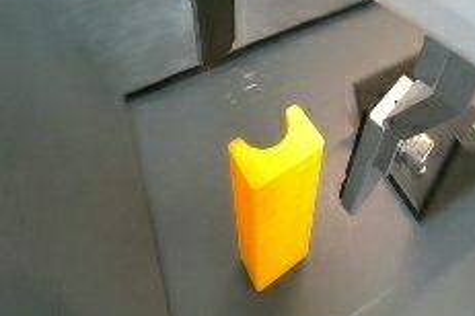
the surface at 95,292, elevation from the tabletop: 4.8 centimetres.
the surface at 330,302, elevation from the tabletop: 0.0 centimetres.
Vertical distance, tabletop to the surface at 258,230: 6.7 centimetres.
